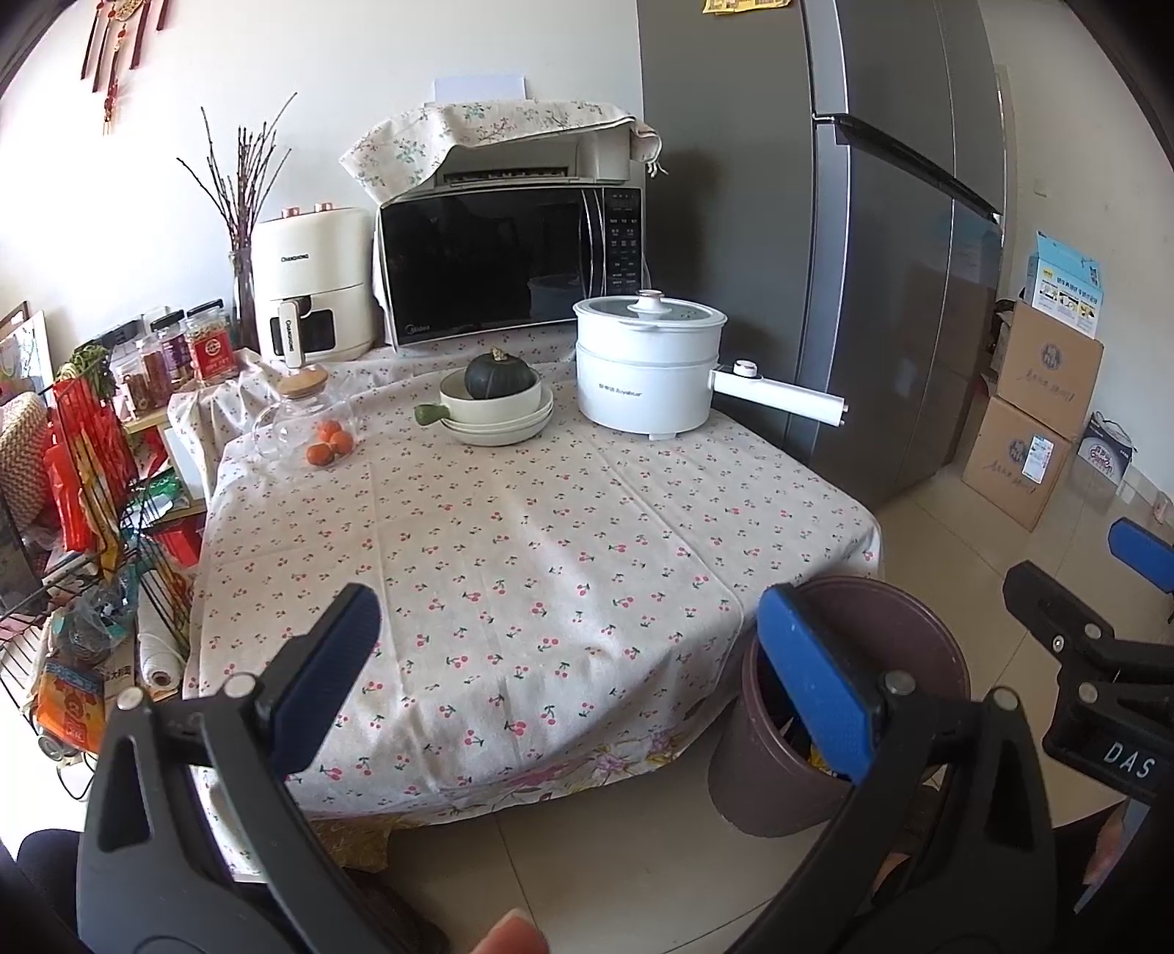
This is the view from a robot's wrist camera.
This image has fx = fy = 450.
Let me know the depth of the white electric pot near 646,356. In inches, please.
Around 23.3 in
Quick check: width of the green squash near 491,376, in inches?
Around 3.7 in
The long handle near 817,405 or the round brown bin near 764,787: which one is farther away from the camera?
The long handle
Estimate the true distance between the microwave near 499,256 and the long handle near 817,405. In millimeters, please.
Around 539 mm
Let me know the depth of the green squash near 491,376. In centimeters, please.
Around 62.8 cm
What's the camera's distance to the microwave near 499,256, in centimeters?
Around 68.0 cm
